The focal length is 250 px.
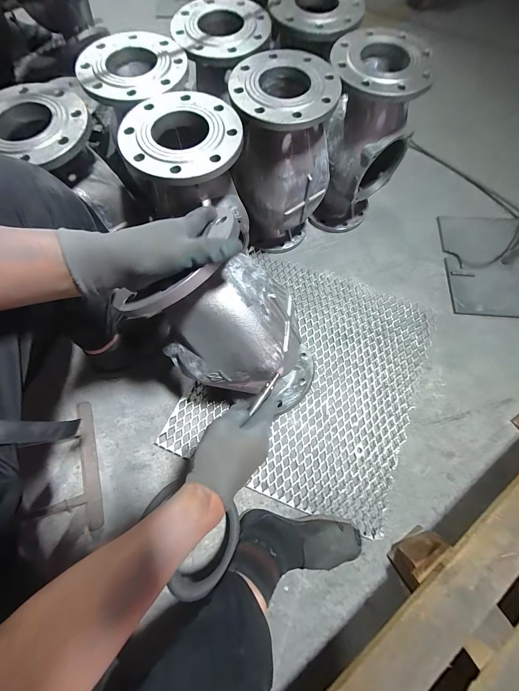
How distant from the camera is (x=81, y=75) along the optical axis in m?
0.499

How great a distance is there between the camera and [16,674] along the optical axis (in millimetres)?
189

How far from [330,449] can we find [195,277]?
54.0 cm

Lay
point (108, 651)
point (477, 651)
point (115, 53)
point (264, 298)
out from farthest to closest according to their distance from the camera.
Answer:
point (115, 53)
point (477, 651)
point (264, 298)
point (108, 651)

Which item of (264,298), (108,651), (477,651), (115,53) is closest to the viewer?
(108,651)

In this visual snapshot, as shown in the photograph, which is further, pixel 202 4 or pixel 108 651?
pixel 202 4

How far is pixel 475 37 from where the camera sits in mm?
1315

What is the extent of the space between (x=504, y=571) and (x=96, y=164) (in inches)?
44.90

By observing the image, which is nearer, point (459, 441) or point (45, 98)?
point (45, 98)

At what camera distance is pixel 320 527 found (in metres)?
0.532

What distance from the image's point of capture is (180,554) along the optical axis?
262 mm

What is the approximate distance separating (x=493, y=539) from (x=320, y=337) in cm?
52.7

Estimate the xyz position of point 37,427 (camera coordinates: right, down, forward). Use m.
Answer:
(-0.340, 0.125, 0.387)

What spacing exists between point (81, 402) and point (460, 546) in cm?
88.5

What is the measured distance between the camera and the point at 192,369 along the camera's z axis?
45.1 cm

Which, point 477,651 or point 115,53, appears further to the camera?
point 115,53

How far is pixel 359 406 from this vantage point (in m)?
0.662

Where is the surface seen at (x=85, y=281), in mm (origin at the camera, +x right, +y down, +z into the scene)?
(-182, -67, 265)

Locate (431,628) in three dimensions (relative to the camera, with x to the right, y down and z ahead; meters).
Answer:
(0.291, 0.479, 0.428)

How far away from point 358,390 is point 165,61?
834mm

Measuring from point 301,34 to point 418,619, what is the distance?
117.1 centimetres

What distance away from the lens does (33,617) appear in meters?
0.218

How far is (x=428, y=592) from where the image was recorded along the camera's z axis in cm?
44.9
